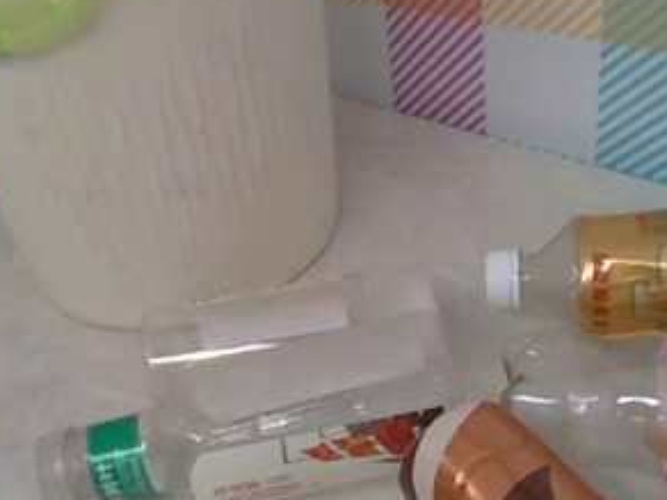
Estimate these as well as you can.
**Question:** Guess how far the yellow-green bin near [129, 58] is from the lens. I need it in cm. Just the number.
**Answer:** 42.6

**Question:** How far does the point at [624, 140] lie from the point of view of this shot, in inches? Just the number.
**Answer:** 24.5

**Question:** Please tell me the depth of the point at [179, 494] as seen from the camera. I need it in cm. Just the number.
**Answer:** 41.8

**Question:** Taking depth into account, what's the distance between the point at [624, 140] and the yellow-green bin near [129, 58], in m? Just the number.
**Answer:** 0.347

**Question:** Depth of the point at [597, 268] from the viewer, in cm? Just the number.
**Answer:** 45.5

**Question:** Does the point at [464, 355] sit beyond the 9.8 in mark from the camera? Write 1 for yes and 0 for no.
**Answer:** 1

